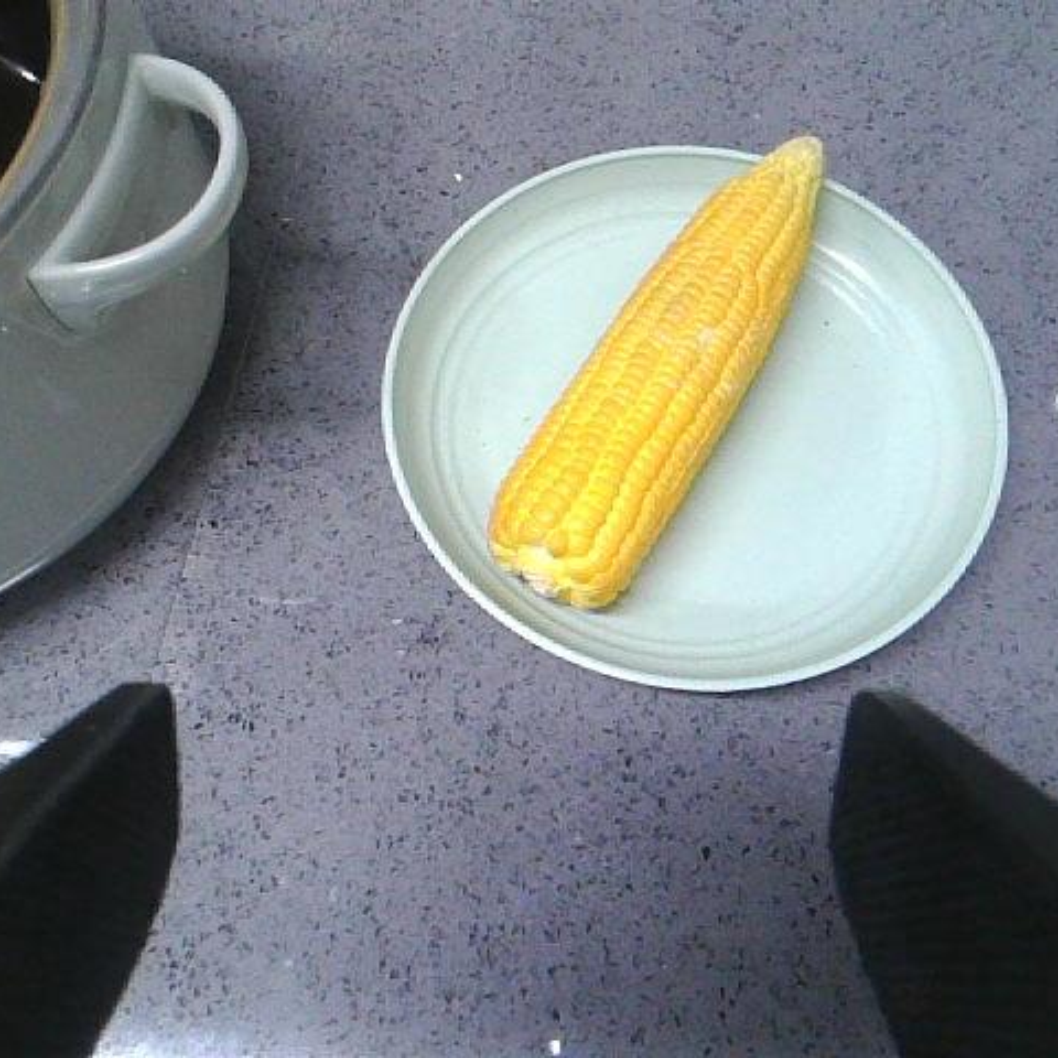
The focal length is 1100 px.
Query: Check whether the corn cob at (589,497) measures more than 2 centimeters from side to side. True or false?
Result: true
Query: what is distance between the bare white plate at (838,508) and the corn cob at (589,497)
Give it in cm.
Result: Around 9.2 centimeters, point to point.
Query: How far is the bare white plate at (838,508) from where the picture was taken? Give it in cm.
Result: About 35.0 centimeters.
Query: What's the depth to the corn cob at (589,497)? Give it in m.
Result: About 0.307 meters from the camera.
